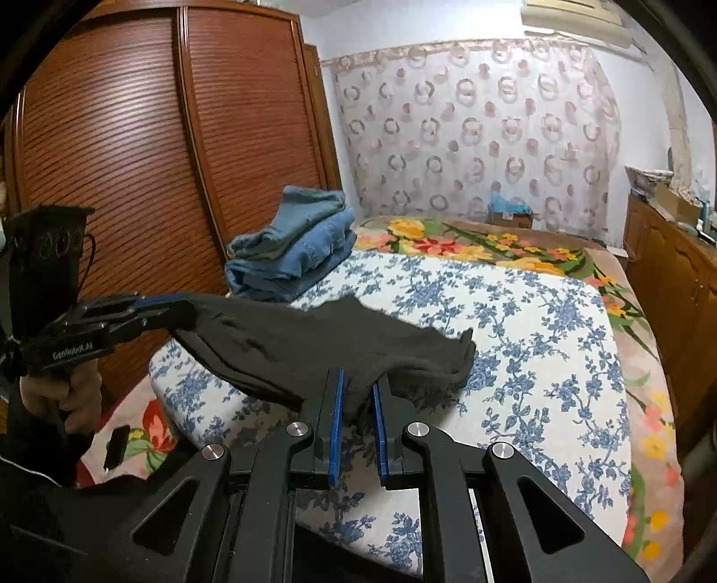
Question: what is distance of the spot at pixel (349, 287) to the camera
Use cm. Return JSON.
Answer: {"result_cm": 51}

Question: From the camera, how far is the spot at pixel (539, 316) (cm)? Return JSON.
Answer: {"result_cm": 34}

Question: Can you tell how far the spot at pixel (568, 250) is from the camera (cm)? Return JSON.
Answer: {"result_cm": 103}

